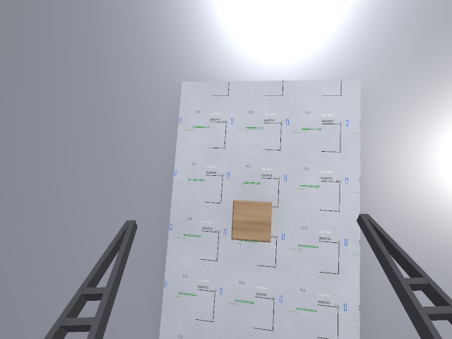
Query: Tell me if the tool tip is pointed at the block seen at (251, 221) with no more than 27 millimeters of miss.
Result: no
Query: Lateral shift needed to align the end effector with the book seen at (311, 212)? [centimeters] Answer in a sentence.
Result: The left/right displacement of the book seen at (311, 212) relative to the tool tip is 6.5 centimeters to the right.
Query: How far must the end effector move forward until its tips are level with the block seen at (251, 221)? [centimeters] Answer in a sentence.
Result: Projected onto the approach axis, the distance from the fingertips to the block seen at (251, 221) comes to 5.1 centimeters.
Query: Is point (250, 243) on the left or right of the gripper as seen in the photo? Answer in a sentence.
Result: In this image, point (250, 243) sits on the gripper's right.
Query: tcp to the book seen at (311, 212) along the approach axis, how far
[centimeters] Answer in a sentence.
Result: Ignoring sideways offset, the book seen at (311, 212) is ahead of the fingertips along the tool axis by 6.9 centimeters.
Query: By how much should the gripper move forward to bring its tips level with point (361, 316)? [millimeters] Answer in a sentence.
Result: Only counting the approach direction, point (361, 316) is forward of the fingertip plane by 11 millimeters.
